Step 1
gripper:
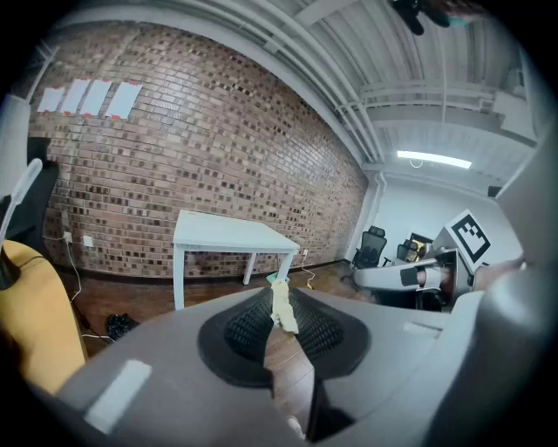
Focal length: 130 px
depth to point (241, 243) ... 0.69 m
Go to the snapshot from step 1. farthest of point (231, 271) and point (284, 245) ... point (231, 271)
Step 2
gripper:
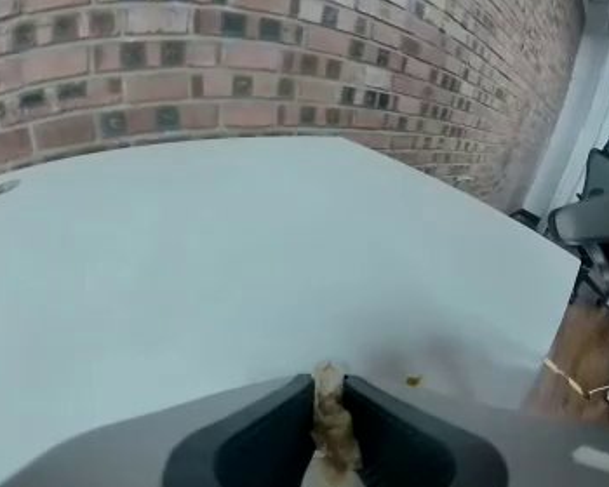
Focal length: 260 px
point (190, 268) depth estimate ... 0.20 m
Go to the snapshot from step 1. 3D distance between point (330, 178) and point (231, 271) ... 1.97 m
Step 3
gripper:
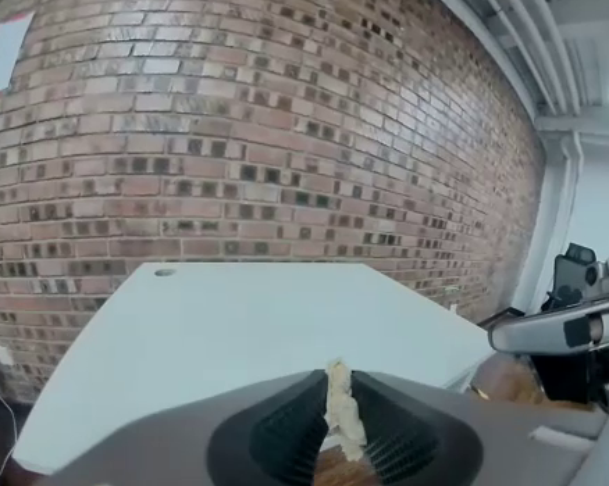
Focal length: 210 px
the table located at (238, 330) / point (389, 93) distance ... 0.99 m
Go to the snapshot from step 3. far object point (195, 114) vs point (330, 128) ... point (330, 128)
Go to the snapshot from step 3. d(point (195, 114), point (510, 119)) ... 2.19 m
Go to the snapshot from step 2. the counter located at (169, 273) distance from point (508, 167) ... 2.19 m
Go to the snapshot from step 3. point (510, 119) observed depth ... 1.15 m
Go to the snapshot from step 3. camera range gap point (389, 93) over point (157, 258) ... 0.14 m
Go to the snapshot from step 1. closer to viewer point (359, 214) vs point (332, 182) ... point (332, 182)
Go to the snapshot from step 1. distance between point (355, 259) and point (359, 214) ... 1.57 m
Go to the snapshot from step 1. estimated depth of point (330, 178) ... 2.00 m
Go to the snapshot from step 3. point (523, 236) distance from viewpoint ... 1.68 m
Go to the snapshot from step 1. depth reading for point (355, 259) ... 2.25 m
